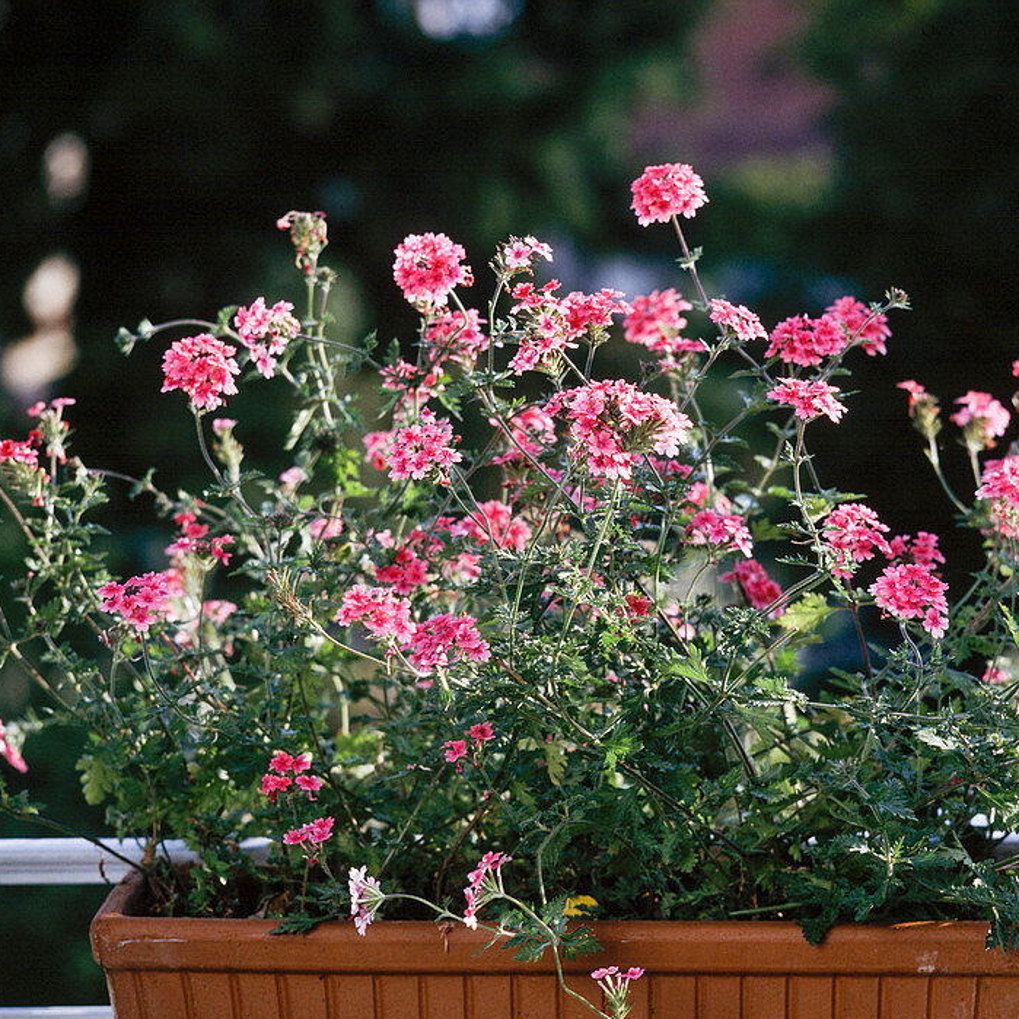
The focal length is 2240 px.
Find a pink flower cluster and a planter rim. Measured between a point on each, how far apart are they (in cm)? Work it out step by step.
Pink flower cluster: at (620, 426), depth ≈ 115.3 cm
Planter rim: at (613, 942), depth ≈ 121.4 cm
Gap in the image plane ≈ 27.4 cm
Depth gap = 121.4 − 115.3 = 6.1 cm
Distance = √(gap in the image plane² + depth gap²) = √(27.4² + 6.1²) = 28.1 cm
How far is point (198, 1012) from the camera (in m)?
1.252
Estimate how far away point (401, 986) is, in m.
1.241
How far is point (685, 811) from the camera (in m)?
1.225
